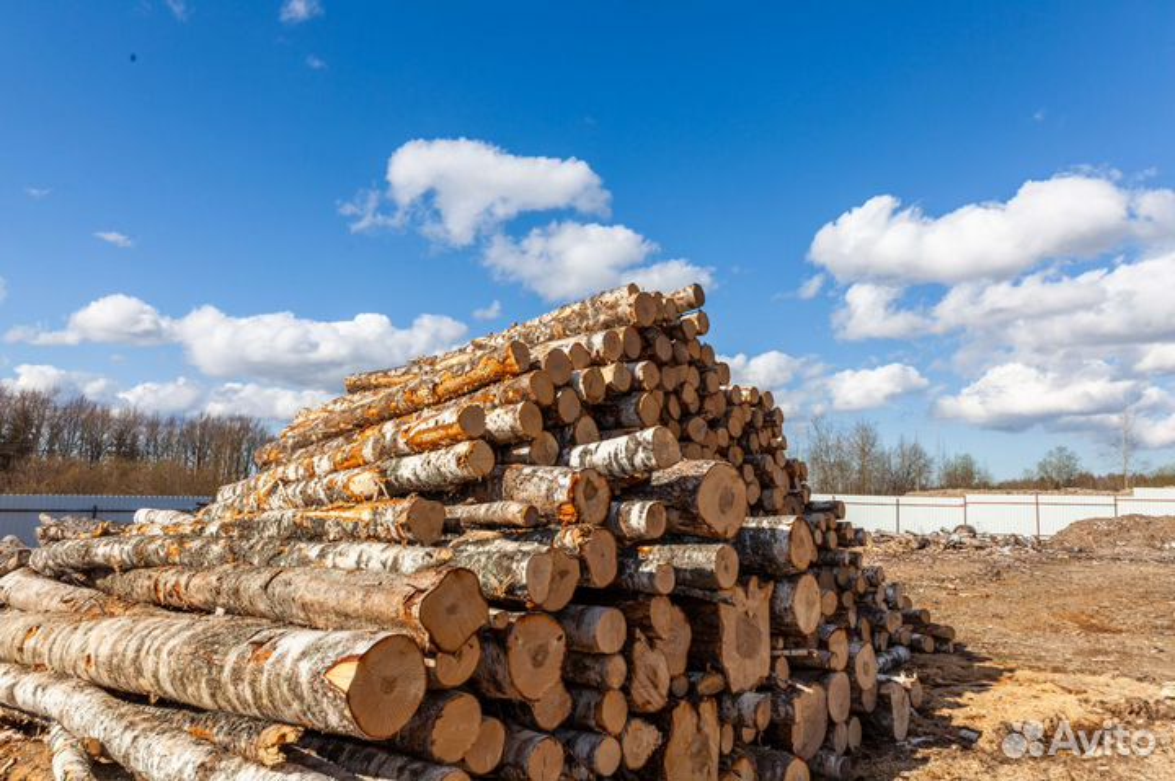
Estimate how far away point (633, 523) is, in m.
5.051
